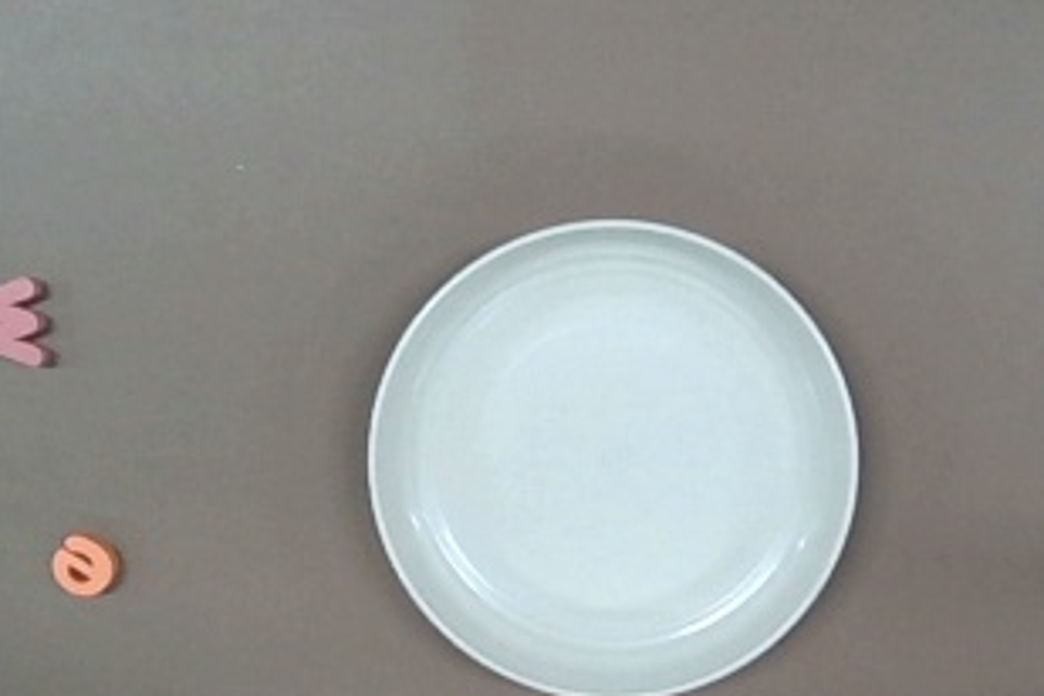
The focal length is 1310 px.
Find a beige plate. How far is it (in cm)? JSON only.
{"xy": [616, 461], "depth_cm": 55.1}
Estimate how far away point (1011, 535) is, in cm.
56.2
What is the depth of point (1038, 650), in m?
0.574
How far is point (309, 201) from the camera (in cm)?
52.9
